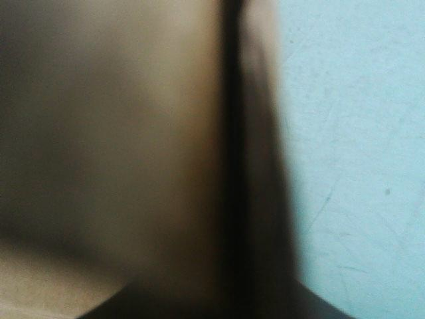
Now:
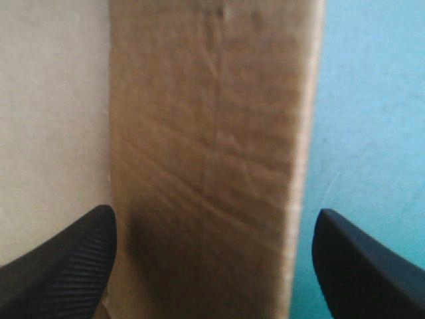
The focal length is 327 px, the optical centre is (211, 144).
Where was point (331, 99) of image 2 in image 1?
[331, 41]
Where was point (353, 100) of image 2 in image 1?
[347, 42]
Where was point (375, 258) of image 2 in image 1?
on the gripper
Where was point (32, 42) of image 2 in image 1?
out of view
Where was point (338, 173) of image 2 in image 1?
[337, 97]
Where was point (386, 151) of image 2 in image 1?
[374, 82]
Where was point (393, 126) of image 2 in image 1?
[378, 63]
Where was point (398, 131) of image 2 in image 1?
[382, 67]
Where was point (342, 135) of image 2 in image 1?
[340, 68]
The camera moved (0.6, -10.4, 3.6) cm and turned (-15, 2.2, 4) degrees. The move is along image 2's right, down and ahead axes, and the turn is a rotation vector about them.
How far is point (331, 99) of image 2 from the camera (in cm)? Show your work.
Match in image 1: (331, 41)
Lens distortion: small
Without the rotation = (331, 41) rotated by (15, -2.2, -4) degrees = (320, -71)
Shift in y = -71 − 99 = -170 px
Pixels from centre = -71 − 144 = -215 px
Depth = (focal length × move down − pixels from centre × move ahead) ÷ shift = (327 × (-10.4) − (-215) × 3.6) ÷ (-170) = (-3400.8 − (-774)) ÷ (-170) = -2626.8 ÷ (-170) = 15.5 cm
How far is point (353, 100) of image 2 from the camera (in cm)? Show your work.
Match in image 1: (347, 42)
Lens distortion: small
Without the rotation = (347, 42) rotated by (15, -2.2, -4) degrees = (338, -71)
Shift in y = -71 − 100 = -171 px
Pixels from centre = -71 − 144 = -215 px
Depth = (focal length × move down − pixels from centre × move ahead) ÷ shift = (327 × (-10.4) − (-215) × 3.6) ÷ (-171) = (-3400.8 − (-774)) ÷ (-171) = -2626.8 ÷ (-171) = 15.4 cm
